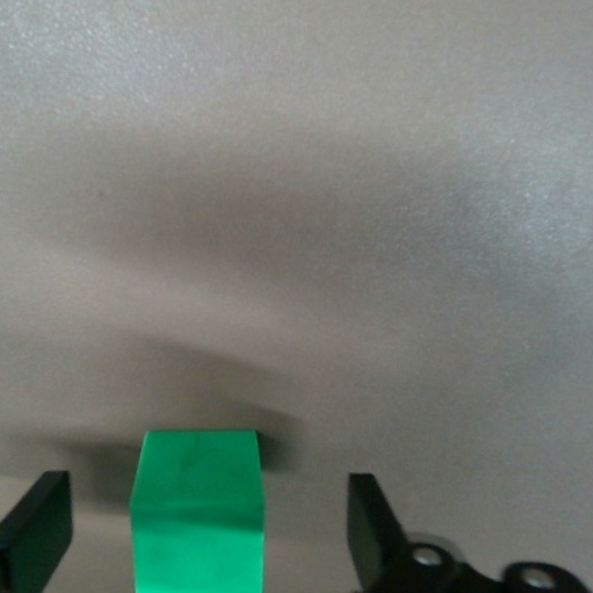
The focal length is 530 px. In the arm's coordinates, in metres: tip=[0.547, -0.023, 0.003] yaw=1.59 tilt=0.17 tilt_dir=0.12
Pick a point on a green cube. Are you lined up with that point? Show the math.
Green cube: at (198, 509)
Where the gripper would land: (210, 511)
Offset right in the picture ≈ -0.001 m
Offset up in the picture ≈ 0.020 m
Picture right, in the arm's axes = (cos(yaw), sin(yaw)) = (cos(1.59), sin(1.59)) = (-0.019, 1.000)
Picture up, in the arm's axes = (-sin(yaw), cos(yaw)) = (-1.000, -0.019)
Move = offset right * picture right + offset up * picture up = -0.001 * (-0.019, 1.000) + 0.020 * (-1.000, -0.019) = (-0.020, -0.001) m
New position = tip + move = (0.547, -0.023) + (-0.020, -0.001) = (0.527, -0.024) m
Length of the move = sqrt((-0.020)^2 + (-0.001)^2) = 0.02002 m
Lined up (within 0.02 m)? 0.02002 >= 0.02, so no
